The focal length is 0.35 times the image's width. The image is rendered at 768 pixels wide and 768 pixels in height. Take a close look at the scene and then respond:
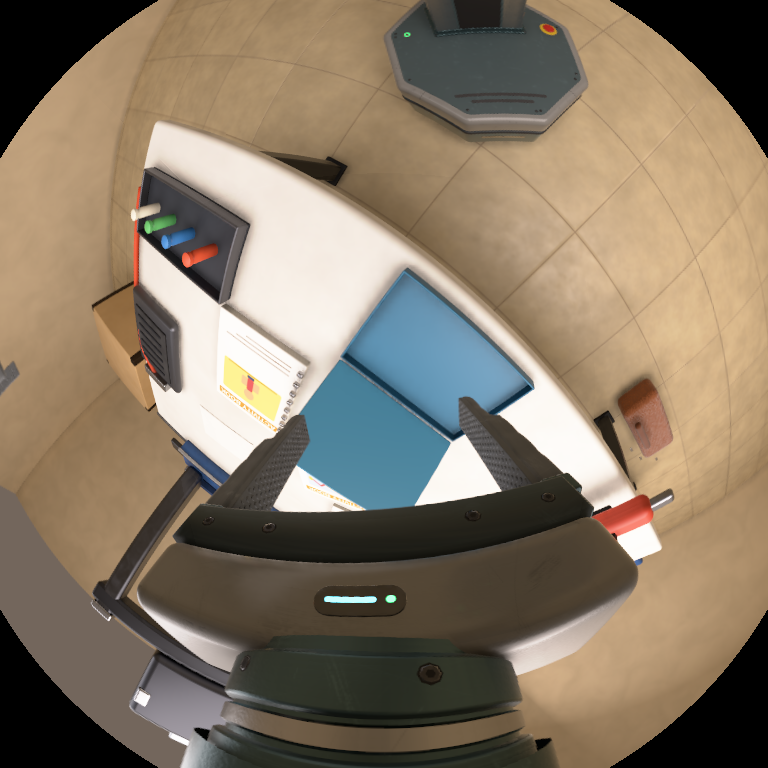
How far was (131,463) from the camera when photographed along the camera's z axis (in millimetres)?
2331

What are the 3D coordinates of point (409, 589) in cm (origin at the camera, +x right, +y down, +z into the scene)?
(0.5, 4.2, 4.4)

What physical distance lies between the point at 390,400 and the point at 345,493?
0.148 meters

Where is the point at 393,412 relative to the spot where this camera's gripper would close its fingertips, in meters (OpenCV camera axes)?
(0.015, 0.013, 0.182)

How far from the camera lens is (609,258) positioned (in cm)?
67.6

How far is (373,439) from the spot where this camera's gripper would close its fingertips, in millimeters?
173

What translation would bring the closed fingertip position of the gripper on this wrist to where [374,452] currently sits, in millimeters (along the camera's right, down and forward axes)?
(-12, 68, 163)

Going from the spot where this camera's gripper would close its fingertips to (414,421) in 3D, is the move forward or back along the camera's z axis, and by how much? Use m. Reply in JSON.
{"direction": "forward", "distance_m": 0.189}

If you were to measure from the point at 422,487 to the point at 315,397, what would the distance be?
0.206 meters

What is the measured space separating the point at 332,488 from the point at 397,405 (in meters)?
0.151

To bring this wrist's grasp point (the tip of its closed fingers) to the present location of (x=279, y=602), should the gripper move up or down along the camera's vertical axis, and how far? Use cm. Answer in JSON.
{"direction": "down", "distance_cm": 1.8}

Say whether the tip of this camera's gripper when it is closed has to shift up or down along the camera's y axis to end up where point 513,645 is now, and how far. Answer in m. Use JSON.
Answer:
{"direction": "down", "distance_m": 0.020}

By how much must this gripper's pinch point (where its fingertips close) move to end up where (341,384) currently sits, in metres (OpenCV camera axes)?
(-0.058, -0.028, 0.166)

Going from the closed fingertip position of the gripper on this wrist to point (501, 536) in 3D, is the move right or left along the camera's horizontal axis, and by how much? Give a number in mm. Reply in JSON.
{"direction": "right", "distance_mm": 31}

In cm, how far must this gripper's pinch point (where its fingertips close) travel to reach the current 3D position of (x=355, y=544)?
14.7

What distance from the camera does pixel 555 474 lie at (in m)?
0.087

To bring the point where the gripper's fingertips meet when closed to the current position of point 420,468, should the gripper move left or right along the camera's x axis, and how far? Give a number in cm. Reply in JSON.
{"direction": "right", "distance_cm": 5.6}

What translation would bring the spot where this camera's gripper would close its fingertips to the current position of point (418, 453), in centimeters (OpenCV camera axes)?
(5.3, 7.5, 18.2)

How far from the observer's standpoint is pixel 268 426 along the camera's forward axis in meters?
0.574

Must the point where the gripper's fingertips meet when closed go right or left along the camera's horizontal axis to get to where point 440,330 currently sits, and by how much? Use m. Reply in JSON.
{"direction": "right", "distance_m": 0.071}
